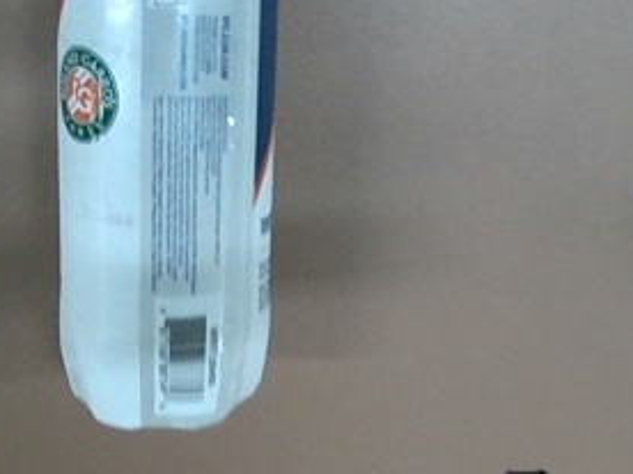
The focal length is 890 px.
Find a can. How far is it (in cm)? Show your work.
Pixel: (163, 92)
Edges: (56, 100), (274, 100)
Size in the image = 274 - 56 = 218 px
Physical size: about 7.1 cm
Depth = focal length * physical size / size in the image = 890 * 7.1 / 218 = 29.0 cm
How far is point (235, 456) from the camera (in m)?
0.378
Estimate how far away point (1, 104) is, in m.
0.342
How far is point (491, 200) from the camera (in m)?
0.358
